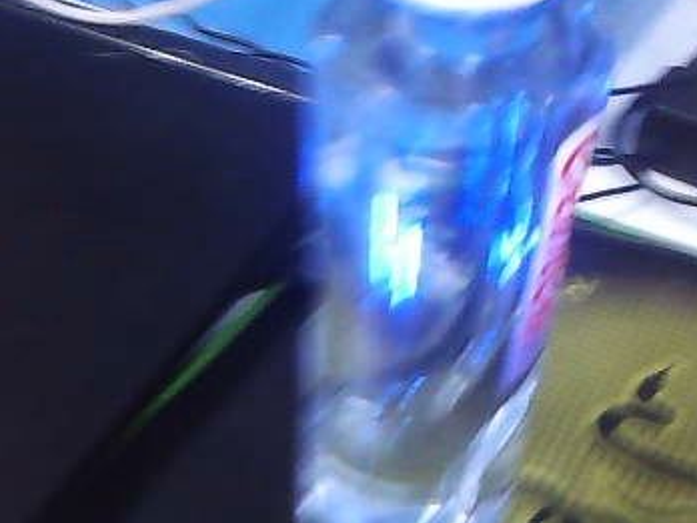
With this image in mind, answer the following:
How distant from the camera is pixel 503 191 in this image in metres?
0.16

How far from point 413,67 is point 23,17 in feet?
1.09

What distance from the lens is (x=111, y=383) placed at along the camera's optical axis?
0.27 meters

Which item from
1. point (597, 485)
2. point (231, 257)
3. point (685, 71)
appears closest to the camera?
point (597, 485)

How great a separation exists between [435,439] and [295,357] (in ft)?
0.37

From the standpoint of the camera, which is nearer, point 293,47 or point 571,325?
point 571,325

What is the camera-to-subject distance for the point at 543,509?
0.880ft

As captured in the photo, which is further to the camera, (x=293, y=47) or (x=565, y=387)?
(x=293, y=47)

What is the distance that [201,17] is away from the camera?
0.45 meters

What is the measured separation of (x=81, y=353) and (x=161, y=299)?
0.106 feet

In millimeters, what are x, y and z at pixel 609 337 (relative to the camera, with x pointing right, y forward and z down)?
(92, 322, 27)

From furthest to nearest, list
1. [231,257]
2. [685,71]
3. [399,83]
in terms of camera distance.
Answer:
[685,71], [231,257], [399,83]

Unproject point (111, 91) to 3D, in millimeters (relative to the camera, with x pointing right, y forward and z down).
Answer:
(-100, 386, -72)

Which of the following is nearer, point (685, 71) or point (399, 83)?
point (399, 83)

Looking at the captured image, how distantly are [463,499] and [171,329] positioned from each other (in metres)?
0.12

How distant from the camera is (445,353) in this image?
18.6cm

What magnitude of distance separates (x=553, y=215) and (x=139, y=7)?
0.35 m

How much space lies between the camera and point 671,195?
37.5cm

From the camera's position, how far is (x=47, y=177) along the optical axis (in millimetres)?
339

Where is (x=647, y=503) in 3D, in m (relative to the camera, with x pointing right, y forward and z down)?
(0.089, 0.271, 0.072)

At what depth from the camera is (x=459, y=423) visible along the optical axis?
0.20 meters

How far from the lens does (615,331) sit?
0.32 m
